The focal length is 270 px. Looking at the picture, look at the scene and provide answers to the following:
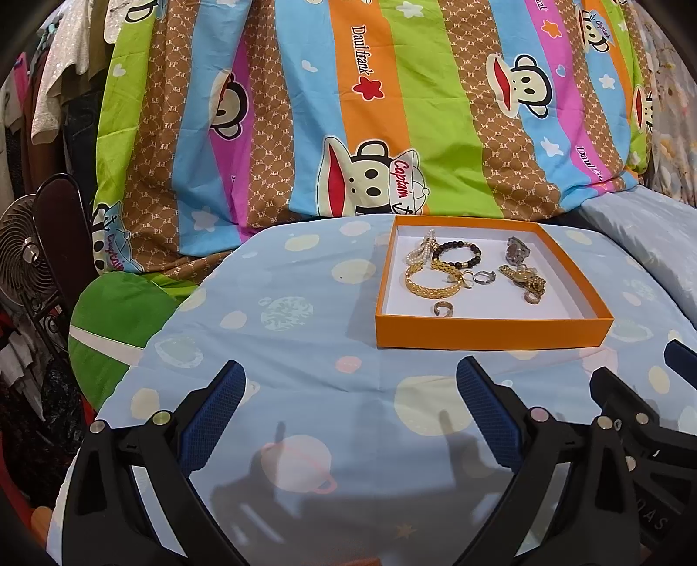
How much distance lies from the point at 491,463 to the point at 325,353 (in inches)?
5.70

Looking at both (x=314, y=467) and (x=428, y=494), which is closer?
(x=428, y=494)

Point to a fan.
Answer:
(22, 257)

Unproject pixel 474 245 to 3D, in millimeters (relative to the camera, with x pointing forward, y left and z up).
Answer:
(307, -157, 46)

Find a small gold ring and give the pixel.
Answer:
(443,308)

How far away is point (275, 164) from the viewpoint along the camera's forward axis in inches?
21.00

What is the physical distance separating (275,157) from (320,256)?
0.339 metres

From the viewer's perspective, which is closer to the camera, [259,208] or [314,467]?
[314,467]

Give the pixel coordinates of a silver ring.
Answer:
(485, 277)

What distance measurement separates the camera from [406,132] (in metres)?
0.466

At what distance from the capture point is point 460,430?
13.4cm

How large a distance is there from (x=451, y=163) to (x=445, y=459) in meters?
0.507

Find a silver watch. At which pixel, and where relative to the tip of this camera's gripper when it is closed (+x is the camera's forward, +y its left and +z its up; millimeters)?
(516,250), offset (151, -208, 74)

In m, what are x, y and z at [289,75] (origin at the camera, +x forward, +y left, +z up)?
(0.438, 0.127, 0.445)

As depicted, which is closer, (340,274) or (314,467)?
(314,467)

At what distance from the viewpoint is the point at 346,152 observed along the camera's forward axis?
1.495ft

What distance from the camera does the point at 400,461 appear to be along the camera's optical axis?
0.412ft

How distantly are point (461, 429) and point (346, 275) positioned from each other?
0.651 ft

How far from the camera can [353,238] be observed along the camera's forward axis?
370mm

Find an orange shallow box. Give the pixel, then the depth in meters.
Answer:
(488,338), 0.174 meters

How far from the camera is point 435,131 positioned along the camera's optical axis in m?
0.456

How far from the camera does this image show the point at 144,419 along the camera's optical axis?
15.0cm

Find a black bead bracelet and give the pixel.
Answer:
(458,255)
